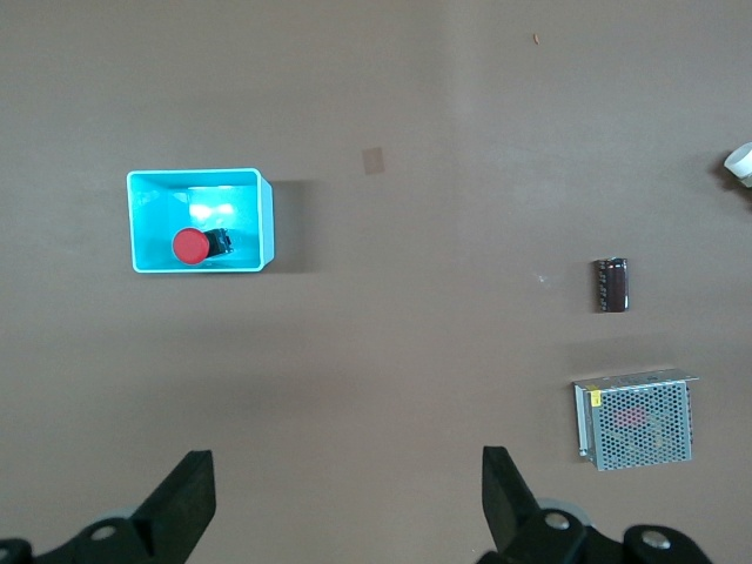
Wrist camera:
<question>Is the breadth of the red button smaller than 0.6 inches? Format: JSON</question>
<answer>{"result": false}</answer>
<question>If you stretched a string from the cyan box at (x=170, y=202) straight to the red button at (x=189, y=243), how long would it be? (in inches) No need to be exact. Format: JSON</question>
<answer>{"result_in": 4}</answer>
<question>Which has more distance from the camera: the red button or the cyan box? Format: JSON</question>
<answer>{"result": "cyan box"}</answer>
